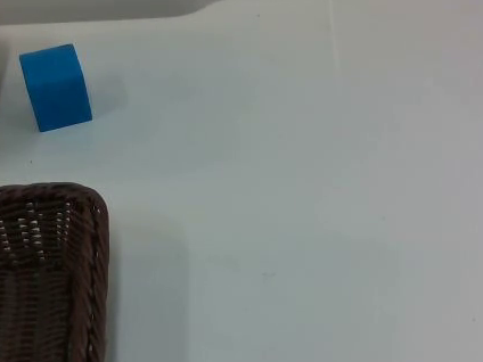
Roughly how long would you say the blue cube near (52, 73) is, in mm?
Approx. 66 mm.

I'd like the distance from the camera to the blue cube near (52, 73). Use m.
Approx. 0.588 m.

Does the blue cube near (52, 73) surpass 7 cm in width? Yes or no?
No.

